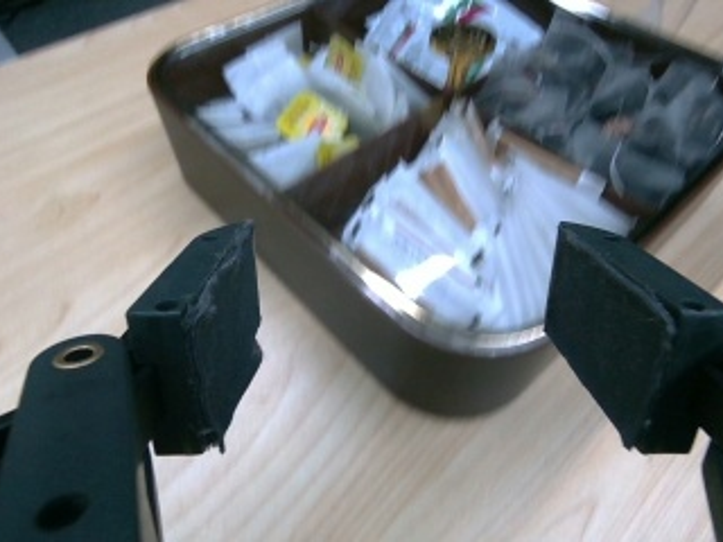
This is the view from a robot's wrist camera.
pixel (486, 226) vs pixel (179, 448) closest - pixel (179, 448)
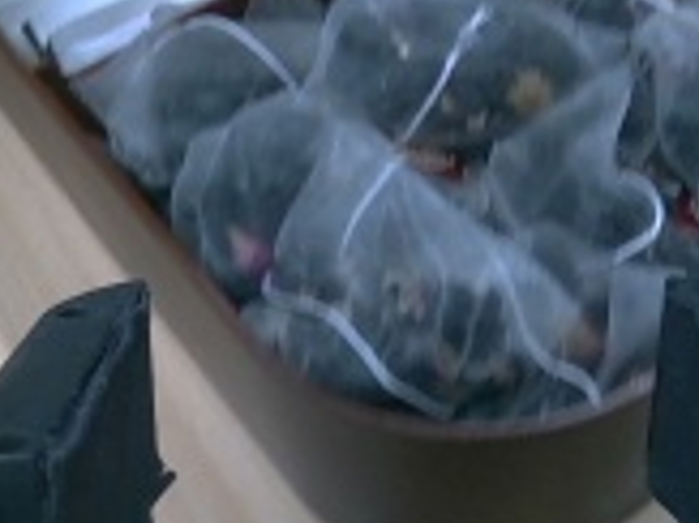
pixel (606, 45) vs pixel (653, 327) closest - pixel (653, 327)
